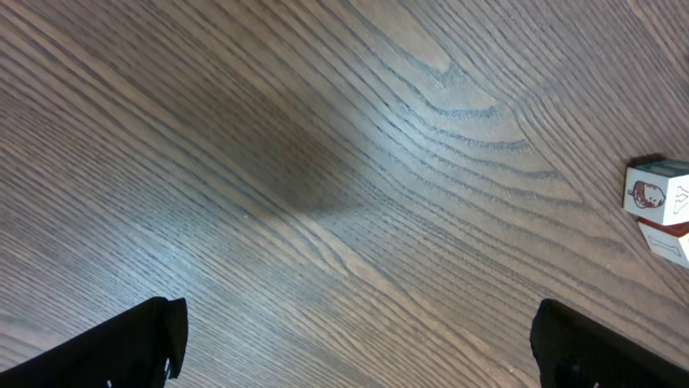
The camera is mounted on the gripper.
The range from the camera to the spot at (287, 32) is 18.6 centimetres.
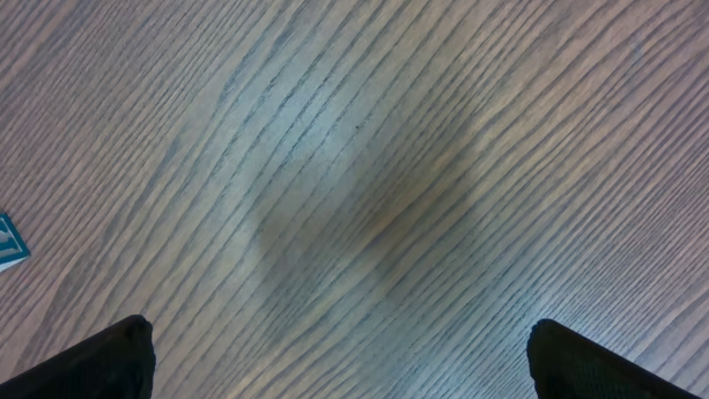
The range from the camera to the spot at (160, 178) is 21.4 centimetres.
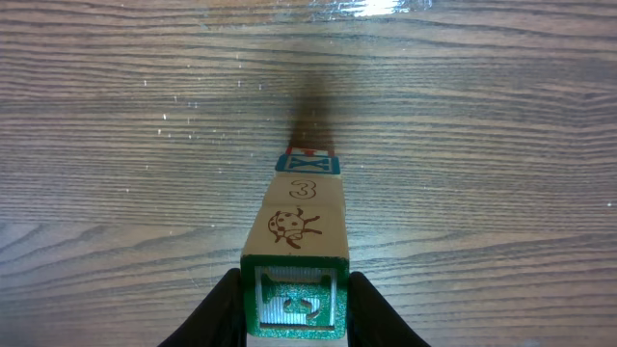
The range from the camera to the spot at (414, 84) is 18.2 centimetres.
